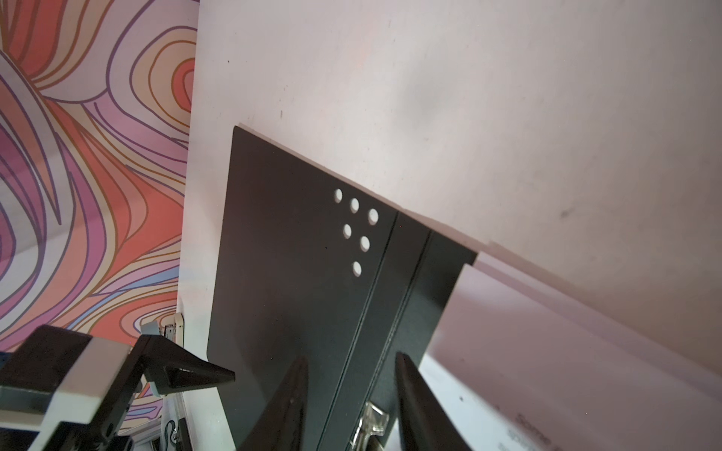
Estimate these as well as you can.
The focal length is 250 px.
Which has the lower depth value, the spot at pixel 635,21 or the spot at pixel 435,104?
spot at pixel 635,21
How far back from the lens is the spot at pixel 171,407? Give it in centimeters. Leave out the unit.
55.3
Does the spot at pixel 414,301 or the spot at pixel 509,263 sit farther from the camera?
spot at pixel 414,301
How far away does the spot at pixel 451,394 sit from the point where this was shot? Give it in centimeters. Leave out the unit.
10.3
